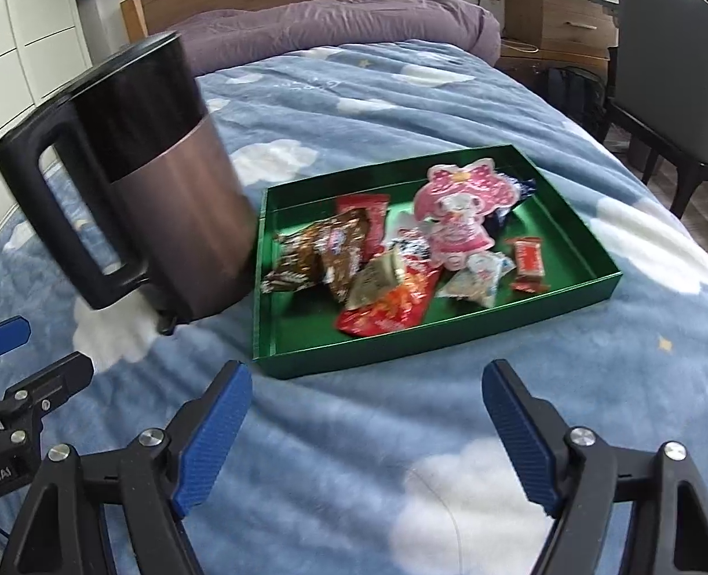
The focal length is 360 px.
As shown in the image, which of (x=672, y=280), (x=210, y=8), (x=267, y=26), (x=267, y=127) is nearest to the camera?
(x=672, y=280)

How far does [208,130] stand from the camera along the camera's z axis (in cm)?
24.5

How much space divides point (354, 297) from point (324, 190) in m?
0.157

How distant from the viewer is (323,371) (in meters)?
0.253

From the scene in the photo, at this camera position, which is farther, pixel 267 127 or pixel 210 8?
pixel 210 8

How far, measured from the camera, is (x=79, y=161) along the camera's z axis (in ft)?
0.569

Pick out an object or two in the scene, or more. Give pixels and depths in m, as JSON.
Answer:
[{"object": "kettle", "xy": [146, 205], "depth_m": 0.224}, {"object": "green tray", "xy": [433, 332], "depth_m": 0.240}]

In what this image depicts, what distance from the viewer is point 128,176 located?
0.203 meters

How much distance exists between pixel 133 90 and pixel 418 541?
32.8 cm

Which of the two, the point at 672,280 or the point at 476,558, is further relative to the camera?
the point at 672,280

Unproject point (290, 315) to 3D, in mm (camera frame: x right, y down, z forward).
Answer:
(-53, 24, 298)

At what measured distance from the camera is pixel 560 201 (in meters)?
0.303

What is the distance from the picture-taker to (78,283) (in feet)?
0.630

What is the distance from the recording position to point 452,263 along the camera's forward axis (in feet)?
0.936

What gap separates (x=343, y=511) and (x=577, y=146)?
0.519 metres

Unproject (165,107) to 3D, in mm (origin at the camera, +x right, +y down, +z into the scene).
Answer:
(-131, -121, 197)

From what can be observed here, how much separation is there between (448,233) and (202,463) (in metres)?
0.263

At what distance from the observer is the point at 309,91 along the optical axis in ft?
2.145
